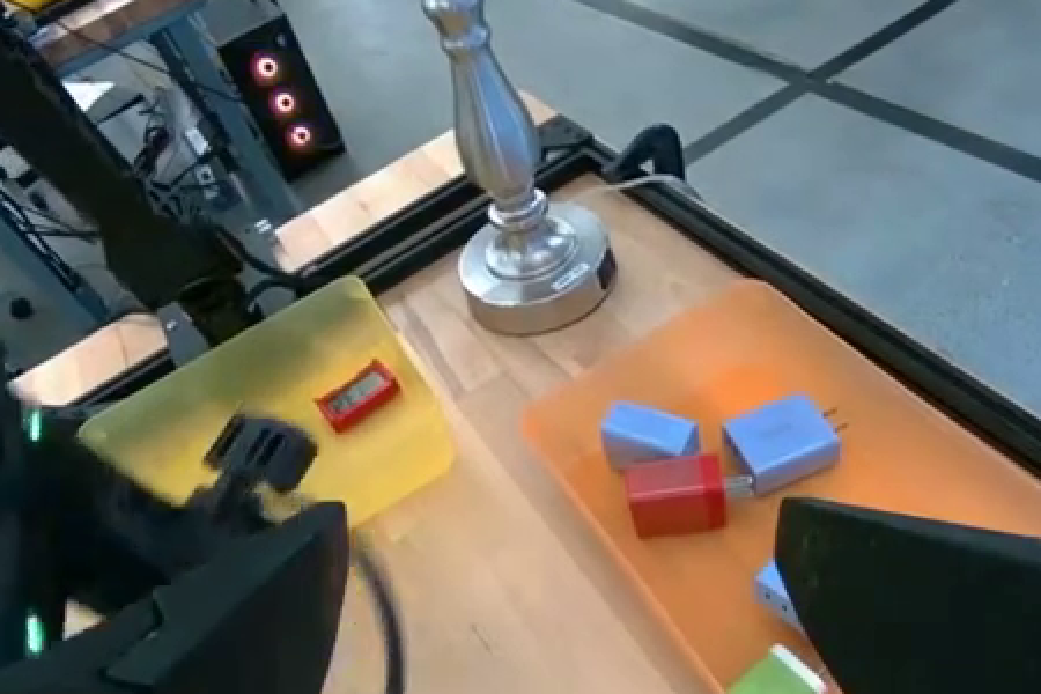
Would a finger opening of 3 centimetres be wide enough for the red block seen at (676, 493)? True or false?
False
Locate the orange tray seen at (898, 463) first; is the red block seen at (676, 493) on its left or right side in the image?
Left
